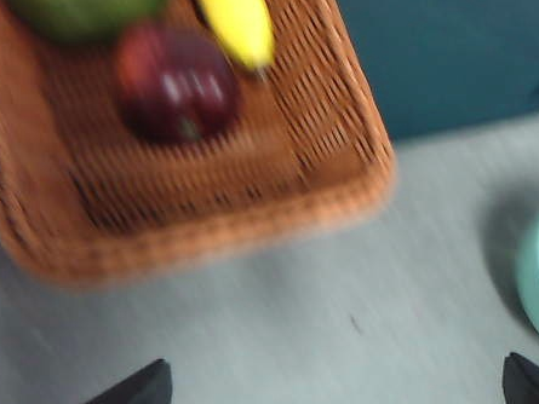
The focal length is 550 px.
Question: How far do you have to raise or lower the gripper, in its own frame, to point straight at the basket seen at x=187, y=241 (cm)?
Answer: down: 2.0

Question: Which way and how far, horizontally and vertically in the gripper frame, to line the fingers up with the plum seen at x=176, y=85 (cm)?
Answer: left: 8.1 / up: 4.8

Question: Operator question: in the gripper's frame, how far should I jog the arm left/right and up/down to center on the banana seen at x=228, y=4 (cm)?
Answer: left: 6.4 / up: 8.7

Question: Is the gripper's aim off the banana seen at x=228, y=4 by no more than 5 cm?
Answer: nope

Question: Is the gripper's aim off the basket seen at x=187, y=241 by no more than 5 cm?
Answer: nope

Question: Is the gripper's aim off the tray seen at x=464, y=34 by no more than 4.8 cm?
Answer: nope

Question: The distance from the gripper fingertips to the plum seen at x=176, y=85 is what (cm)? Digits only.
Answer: 19.9

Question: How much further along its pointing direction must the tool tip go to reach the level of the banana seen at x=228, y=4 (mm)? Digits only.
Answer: 235

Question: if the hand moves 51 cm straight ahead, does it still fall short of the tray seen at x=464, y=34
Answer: nope

